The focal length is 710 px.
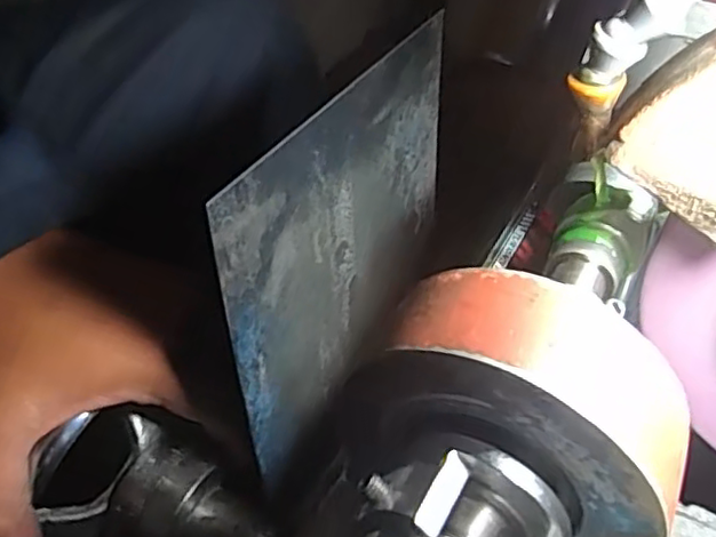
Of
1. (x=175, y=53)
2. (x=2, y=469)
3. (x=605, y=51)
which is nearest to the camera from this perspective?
(x=605, y=51)

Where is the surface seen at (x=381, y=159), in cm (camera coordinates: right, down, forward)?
(1.1, -5.0, 32.0)

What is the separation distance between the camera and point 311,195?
27.2cm

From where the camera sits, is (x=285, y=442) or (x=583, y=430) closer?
(x=583, y=430)

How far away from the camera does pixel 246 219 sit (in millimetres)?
237

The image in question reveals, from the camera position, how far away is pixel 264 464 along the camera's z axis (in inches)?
12.14

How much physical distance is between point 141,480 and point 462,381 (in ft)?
0.689

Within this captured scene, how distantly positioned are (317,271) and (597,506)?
0.165 meters

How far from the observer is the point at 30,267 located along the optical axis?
285 mm

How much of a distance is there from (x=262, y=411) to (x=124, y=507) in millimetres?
77

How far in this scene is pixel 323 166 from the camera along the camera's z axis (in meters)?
0.271

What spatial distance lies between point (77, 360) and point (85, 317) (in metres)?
0.017

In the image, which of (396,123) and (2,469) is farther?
(396,123)

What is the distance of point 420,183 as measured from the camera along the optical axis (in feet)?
1.217

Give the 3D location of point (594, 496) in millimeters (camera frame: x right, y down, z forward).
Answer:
(51, 49, 156)

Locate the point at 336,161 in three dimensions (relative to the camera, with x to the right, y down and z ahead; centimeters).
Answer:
(-0.8, -4.2, 28.0)

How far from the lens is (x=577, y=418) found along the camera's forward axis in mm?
144

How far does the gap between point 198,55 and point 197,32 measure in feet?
0.054

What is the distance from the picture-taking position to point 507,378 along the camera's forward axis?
14.8 cm

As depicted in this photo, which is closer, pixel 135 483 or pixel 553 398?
pixel 553 398

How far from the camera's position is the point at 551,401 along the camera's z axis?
0.474 ft

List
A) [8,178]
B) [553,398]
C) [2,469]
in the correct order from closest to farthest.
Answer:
[553,398], [2,469], [8,178]

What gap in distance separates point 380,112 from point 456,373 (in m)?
0.173
